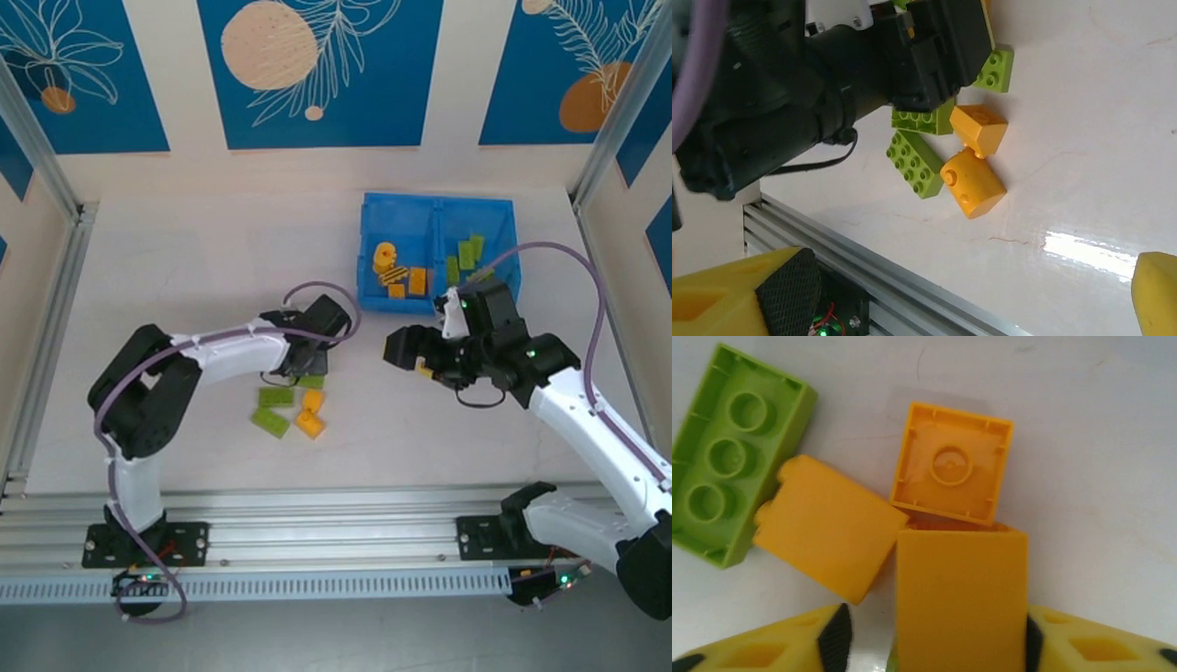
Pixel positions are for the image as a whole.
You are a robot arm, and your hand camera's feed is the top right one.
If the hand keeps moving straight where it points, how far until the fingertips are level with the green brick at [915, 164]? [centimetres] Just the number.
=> 23.1
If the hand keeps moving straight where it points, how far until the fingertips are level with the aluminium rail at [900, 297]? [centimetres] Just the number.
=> 22.4
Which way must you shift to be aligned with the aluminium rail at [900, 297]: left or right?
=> left
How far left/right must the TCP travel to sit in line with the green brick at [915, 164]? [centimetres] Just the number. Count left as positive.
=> 5.1
